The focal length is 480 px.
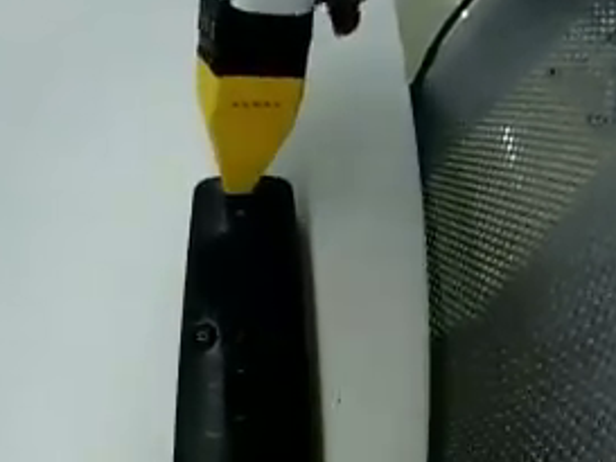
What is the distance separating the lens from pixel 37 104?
0.219 metres

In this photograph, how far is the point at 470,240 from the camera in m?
0.181

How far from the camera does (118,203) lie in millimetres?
180

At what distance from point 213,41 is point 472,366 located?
13.1 cm

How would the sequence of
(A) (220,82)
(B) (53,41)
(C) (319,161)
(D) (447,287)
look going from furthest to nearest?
(B) (53,41), (C) (319,161), (D) (447,287), (A) (220,82)

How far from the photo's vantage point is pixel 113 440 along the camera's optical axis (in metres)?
0.123

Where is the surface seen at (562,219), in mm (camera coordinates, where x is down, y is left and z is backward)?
(-5, -85, -143)

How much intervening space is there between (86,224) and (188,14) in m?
0.184

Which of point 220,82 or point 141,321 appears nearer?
point 220,82

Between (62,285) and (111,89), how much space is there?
0.122 m

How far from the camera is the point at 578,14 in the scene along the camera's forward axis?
15.3 cm

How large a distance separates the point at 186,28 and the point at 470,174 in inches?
7.69

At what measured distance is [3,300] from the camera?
147 mm

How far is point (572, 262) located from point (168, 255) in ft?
0.453

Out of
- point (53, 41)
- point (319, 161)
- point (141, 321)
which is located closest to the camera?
point (141, 321)

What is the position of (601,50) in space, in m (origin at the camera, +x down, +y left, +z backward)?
(-0.067, -0.108, -0.141)

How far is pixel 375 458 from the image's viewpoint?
130 millimetres

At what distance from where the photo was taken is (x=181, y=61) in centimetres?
24.9

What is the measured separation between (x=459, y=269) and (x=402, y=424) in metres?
0.068

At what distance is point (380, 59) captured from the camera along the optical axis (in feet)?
0.885

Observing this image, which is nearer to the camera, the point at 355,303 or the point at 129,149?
the point at 355,303

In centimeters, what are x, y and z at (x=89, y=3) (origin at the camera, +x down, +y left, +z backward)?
(-17.5, 15.7, -30.1)
